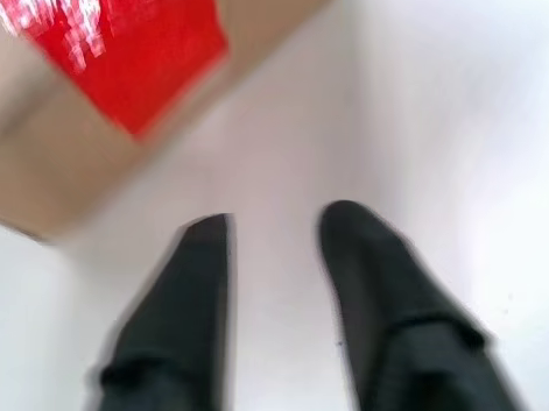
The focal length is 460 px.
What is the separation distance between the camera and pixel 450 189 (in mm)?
157

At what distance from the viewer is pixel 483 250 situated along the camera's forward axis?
5.87 inches

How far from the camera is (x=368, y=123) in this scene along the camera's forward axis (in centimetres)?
16.7

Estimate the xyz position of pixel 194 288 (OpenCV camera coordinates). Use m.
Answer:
(-0.012, 0.012, 0.067)

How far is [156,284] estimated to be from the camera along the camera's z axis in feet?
0.227

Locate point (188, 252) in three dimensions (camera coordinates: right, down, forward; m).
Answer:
(-0.014, 0.007, 0.075)

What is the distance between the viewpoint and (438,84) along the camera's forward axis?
169mm

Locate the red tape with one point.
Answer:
(110,40)

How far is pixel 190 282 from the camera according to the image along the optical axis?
2.66 inches

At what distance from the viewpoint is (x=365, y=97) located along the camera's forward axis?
171 millimetres

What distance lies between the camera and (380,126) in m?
0.166
